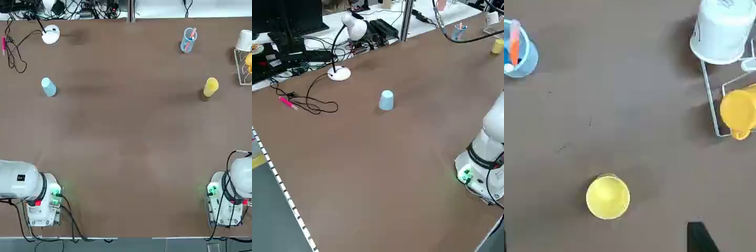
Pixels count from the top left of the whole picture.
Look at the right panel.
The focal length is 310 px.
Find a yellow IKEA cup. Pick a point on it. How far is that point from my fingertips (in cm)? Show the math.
Where the fingertips would meet: at (598, 224), depth ≈ 15.6 cm
Yellow IKEA cup: at (607, 198), depth ≈ 61.0 cm
Ahead = object depth − fingertip depth = 61.0 − 15.6 = 45.4 cm
Right of the fingertips ≈ -0.8 cm
Down from the fingertips ≈ 10.7 cm
Distance = √(ahead² + right² + down²) = √(45.4² + (-0.8)² + 10.7²) = 46.7 cm
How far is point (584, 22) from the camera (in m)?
0.614
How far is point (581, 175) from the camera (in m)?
0.619
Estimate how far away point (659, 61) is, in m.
0.619
